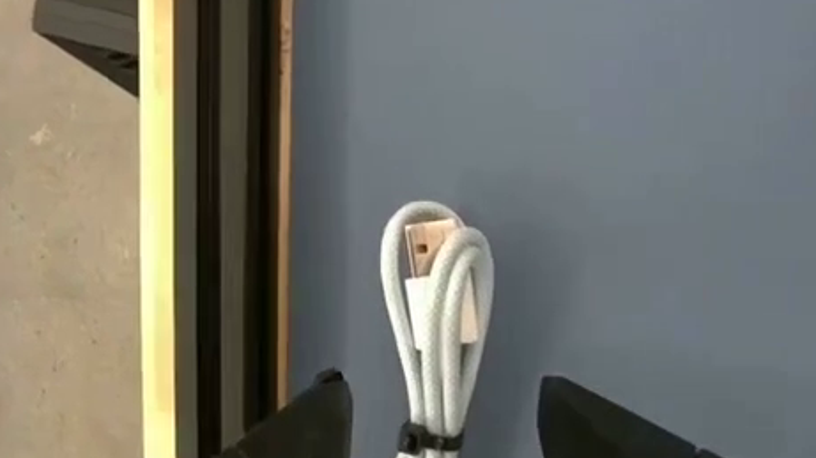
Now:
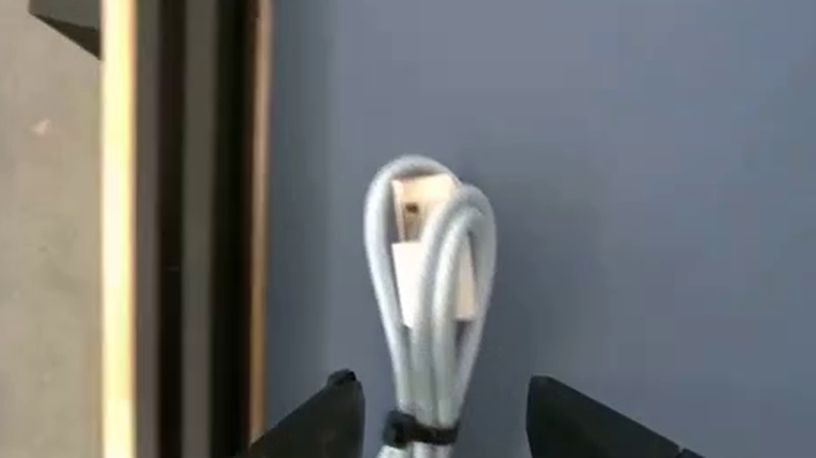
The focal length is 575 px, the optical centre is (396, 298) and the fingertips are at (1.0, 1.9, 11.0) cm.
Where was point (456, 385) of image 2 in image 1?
[461, 399]
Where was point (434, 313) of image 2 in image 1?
[442, 340]
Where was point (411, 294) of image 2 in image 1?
[422, 322]
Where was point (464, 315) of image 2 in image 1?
[468, 340]
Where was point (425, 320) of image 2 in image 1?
[434, 346]
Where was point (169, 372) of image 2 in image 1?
[209, 384]
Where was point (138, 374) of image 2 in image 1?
[185, 388]
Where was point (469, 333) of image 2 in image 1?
[472, 354]
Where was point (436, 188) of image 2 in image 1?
[442, 230]
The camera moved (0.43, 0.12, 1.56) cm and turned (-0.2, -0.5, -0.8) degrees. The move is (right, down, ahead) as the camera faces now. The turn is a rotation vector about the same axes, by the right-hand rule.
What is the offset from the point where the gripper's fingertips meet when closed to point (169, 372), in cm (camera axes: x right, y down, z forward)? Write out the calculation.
Match in image 1: (209, 384)
Lens distortion: small
With the camera's turn undone = (209, 384) rotated by (0.2, 0.5, 0.8) degrees = (213, 379)
Parallax in x = 213 - 169 = 44 px
Pixels from centre = 213 - 396 = -183 px
Depth = (focal length · move right - pixels from centre · move ahead) / parallax = (575 · 0.43 - (-183) · 1.56) / 44 = (247.25 - (-285.48)) / 44 = 532.73 / 44 = 12.1 cm
Right of the camera = (x - centre x) · depth / focal length = (169 - 396) · 12.1 / 575 = -4.8 cm
Down from the camera = (y - centre y) · depth / focal length = (372 - 298) · 12.1 / 575 = 1.6 cm
From the fingertips = (right, down, depth) - fingertips = (-4.8, 1.6, 12.1) - (1.0, 1.9, 11.0) = (-5.8, -0.3, 1.1) cm
Between the fingers? no
